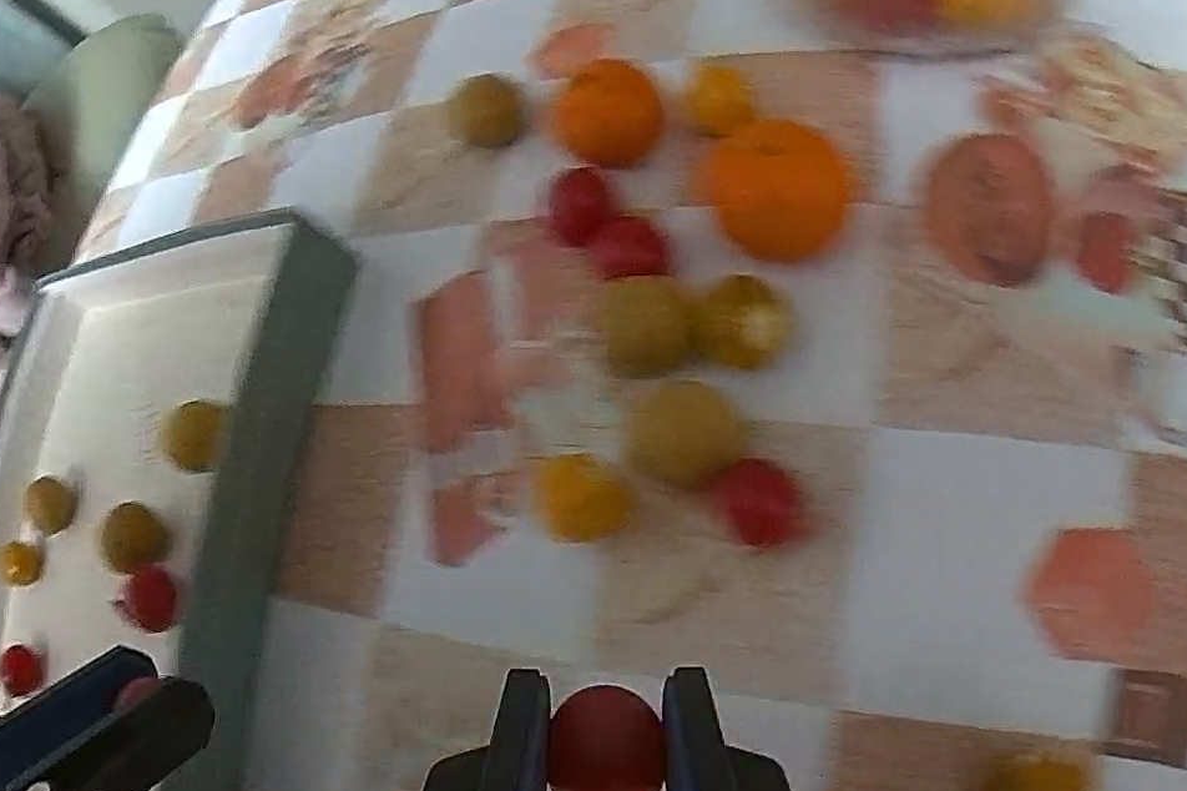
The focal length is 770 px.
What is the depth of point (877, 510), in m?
0.169
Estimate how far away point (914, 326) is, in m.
0.177
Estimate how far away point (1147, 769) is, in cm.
12.9
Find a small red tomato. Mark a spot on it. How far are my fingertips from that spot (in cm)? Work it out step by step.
Where the fingertips would meet: at (607, 714), depth ≈ 12.9 cm
Small red tomato: at (761, 503), depth ≈ 16.4 cm
Ahead = object depth - fingertip depth = 16.4 - 12.9 = 3.5 cm
Right of the fingertips ≈ 3.4 cm
Down from the fingertips ≈ -3.6 cm
Total distance = sqrt(ahead^2 + right^2 + down^2) = sqrt(3.5^2 + 3.4^2 + (-3.6)^2) = 6.1 cm
